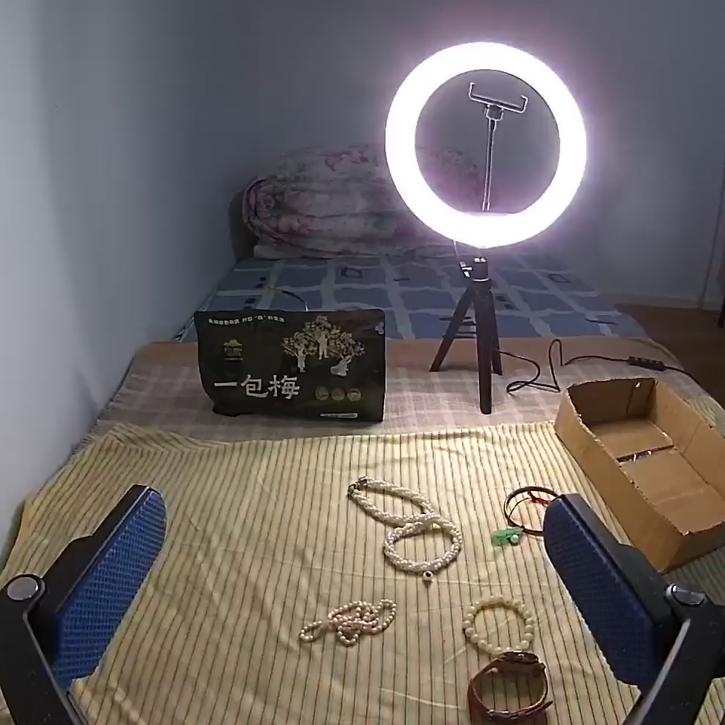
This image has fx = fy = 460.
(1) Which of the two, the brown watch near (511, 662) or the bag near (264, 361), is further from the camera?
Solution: the bag
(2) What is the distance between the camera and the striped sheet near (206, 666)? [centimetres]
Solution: 28.8cm
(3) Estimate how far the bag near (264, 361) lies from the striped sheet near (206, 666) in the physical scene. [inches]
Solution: 14.4in
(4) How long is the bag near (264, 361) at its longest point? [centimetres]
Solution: 23.7cm
